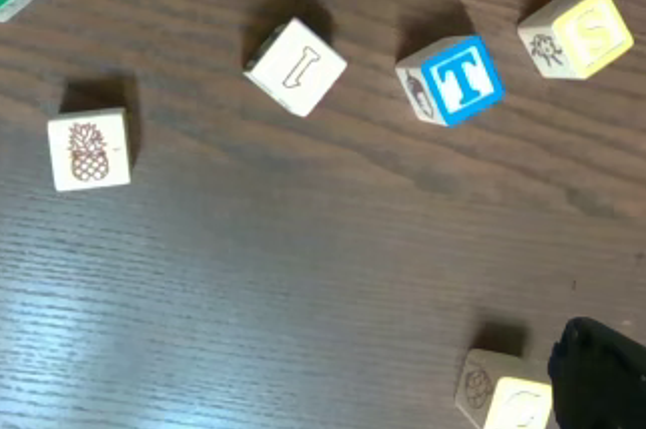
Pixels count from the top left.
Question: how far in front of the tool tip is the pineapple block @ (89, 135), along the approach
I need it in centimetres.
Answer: Approximately 16.3 centimetres.

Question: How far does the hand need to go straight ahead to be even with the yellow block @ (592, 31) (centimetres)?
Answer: That'd be 20.4 centimetres.

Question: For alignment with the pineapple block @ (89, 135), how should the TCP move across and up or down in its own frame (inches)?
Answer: The alignment correction needed for the pineapple block @ (89, 135) in the end effector's frame is 2.3 inches left and 1.8 inches down.

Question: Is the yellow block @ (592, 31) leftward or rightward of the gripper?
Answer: Right, as far as I can tell.

